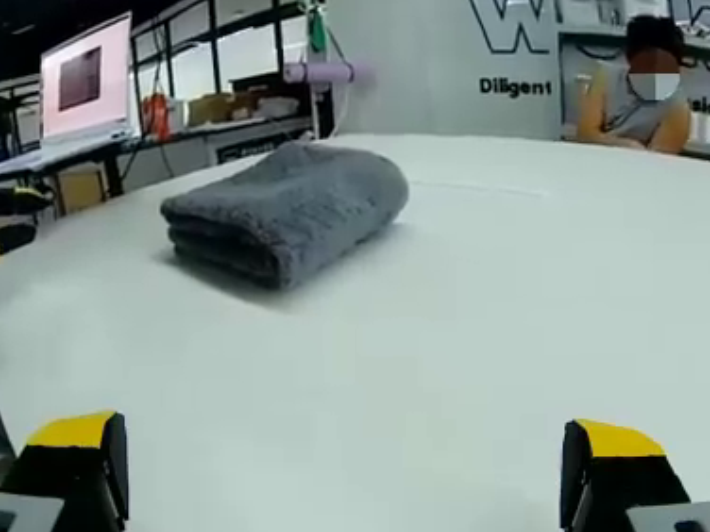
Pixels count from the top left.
less depth (pixel column 465, row 61 vs pixel column 53, row 51)	pixel column 53, row 51
pixel column 389, row 63 camera range (centimetres)	251
depth to pixel column 556, row 78 (centimetres)	192
Euclidean pixel column 527, row 219–pixel column 53, row 51 (centimetres)	103
viewer distance to pixel column 199, row 236 (centimetres)	36
pixel column 185, row 131 or pixel column 527, row 219 in front	pixel column 527, row 219
direct distance pixel column 556, row 78–pixel column 199, row 236 (centimetres)	231
